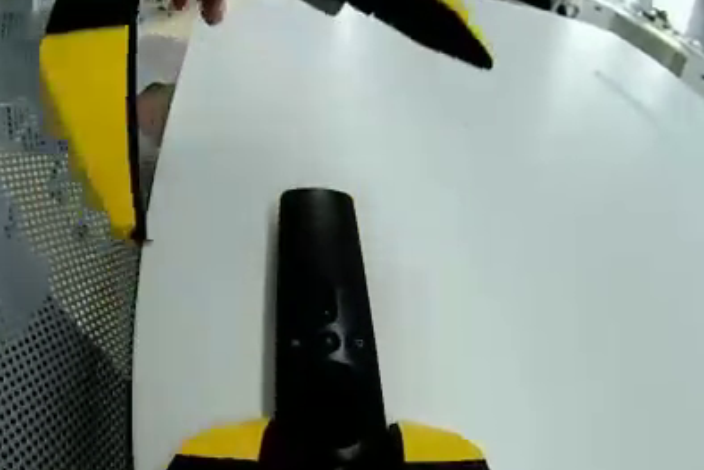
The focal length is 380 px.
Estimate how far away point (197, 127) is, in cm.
25.3
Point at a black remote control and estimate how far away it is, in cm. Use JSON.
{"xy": [331, 429], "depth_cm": 10.7}
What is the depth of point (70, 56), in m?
0.076
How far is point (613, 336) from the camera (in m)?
0.147
